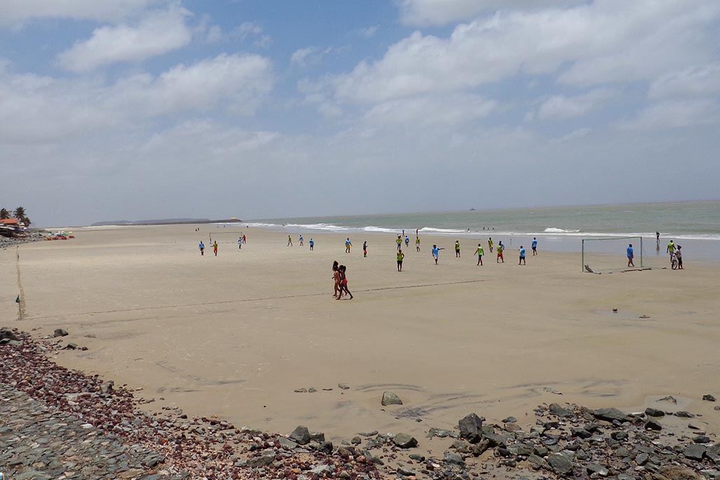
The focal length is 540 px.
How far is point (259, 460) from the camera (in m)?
6.23
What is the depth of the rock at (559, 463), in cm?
629.3
